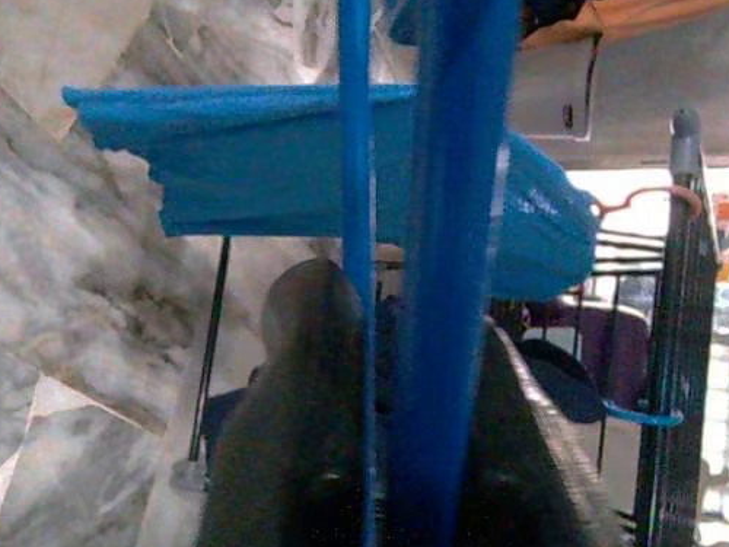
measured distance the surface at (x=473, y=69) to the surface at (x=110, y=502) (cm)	107.0
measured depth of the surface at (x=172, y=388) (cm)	105.5
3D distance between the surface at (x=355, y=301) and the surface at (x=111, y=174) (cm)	90.6
